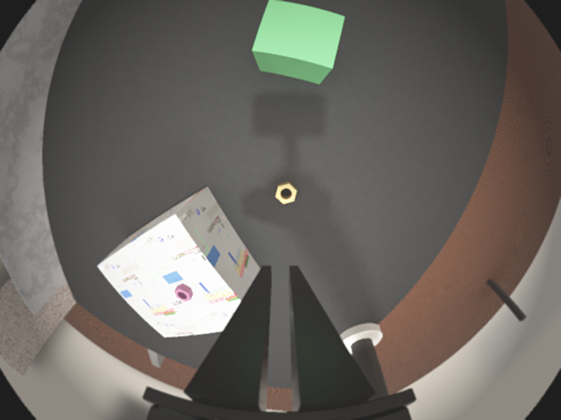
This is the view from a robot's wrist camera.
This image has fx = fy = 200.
Distance to the surface at (288,229) exceeds distance to the box located at (188,260) by how much? Roughly is fine. Tell me briefly.
=> That's about 0.07 m.
The block located at (297,40) and the box located at (188,260): distance? Roughly is fine. Tell me briefly.
=> 0.20 m
how far is the surface at (288,229) from the nut located at (183,289) in real life
Roughly is fine. Tell me briefly.
=> Approximately 0.13 m.
Measure how much further back the nut located at (183,289) is relative to the block located at (297,40). Roughly is fine. Tell me briefly.
=> That's about 0.05 m.
please estimate depth for the surface at (132,263)
Roughly is fine. Tell me briefly.
=> Estimated at 0.16 m.
